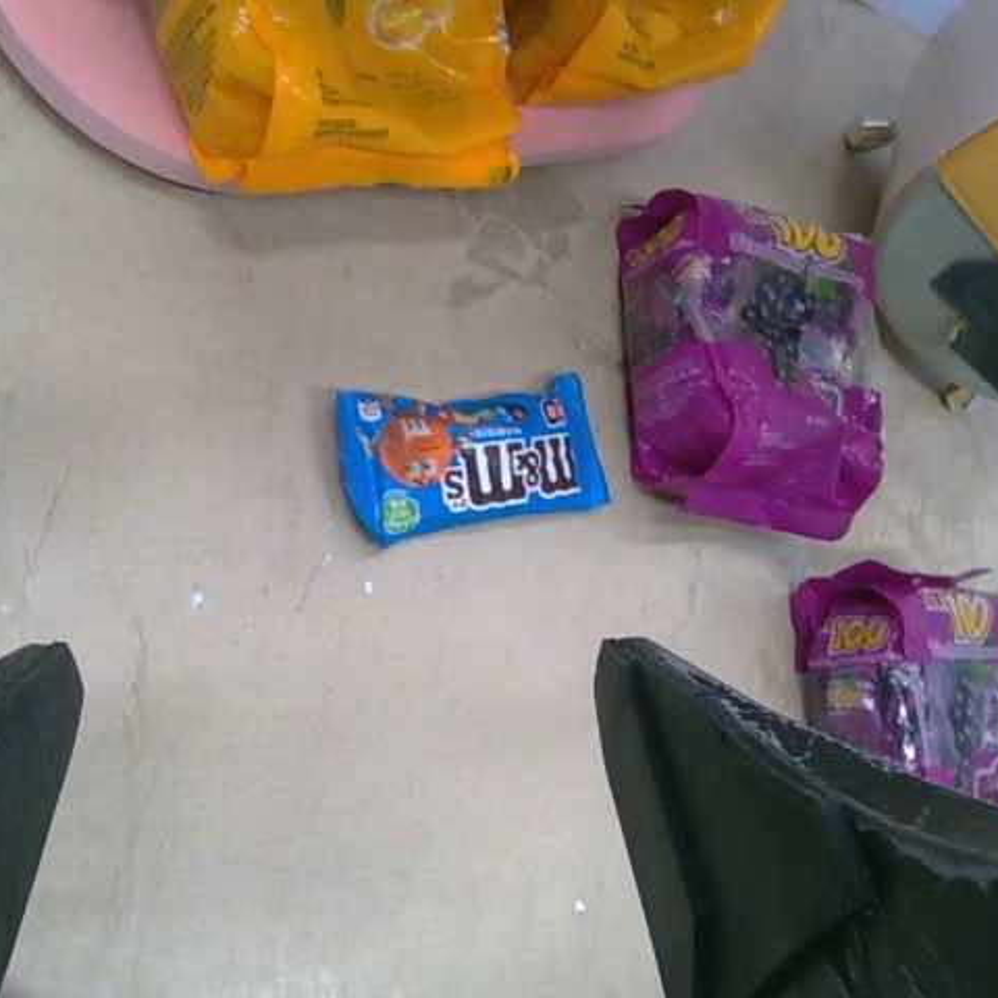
Prompt: Which half of the photo would a careless crop have to discard to lose the part of the orange bag at (337, 92), right or left?
Response: left

Prompt: Of two statements, 'the orange bag at (337, 92) is left of the centre' and 'the orange bag at (337, 92) is right of the centre', which is true, the second or the first?
Response: the first

